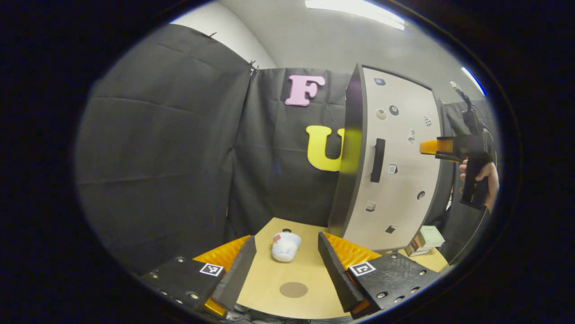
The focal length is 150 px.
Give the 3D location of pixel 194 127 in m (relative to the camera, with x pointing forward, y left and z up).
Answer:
(0.652, 0.514, 0.230)

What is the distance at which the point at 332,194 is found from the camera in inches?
35.02

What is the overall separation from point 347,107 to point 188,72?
2.944 feet

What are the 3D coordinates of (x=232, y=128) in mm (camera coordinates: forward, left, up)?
(945, 393, 285)

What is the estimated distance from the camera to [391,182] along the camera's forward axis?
0.367 m

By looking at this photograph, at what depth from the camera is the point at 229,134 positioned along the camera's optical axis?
36.58 inches

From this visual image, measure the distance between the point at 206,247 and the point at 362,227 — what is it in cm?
97.4

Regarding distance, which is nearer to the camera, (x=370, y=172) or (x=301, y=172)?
(x=370, y=172)

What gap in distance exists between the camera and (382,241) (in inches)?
15.35

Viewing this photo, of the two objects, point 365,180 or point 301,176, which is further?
point 301,176

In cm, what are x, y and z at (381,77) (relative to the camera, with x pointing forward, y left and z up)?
(33.8, -33.9, 35.5)

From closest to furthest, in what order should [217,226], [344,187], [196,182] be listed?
[344,187] < [196,182] < [217,226]

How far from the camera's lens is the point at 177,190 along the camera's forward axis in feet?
1.919

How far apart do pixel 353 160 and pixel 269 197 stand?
69.2 centimetres

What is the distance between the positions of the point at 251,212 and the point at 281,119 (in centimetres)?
79.2

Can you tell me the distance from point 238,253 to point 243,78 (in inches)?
49.73

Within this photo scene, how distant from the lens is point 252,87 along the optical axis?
0.983 m

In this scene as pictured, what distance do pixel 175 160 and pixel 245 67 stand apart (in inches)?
40.63

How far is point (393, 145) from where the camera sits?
355mm

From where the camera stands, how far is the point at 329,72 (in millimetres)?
895

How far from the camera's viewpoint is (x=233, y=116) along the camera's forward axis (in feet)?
3.065

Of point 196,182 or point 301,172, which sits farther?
point 301,172

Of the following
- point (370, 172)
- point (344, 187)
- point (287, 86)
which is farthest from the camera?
point (287, 86)
